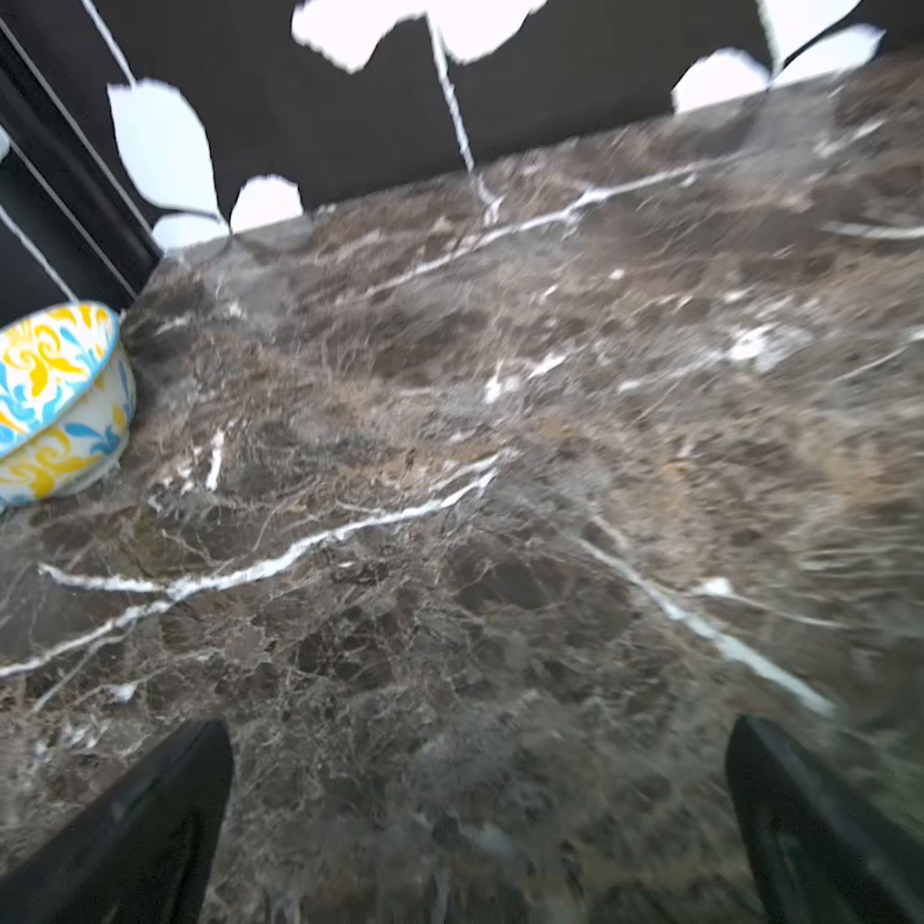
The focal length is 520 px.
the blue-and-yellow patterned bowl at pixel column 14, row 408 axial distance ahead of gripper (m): 0.219
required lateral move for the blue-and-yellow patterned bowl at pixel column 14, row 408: left
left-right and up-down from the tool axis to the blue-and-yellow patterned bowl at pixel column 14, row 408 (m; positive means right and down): (-0.273, 0.028)
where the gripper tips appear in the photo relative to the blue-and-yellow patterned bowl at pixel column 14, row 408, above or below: below
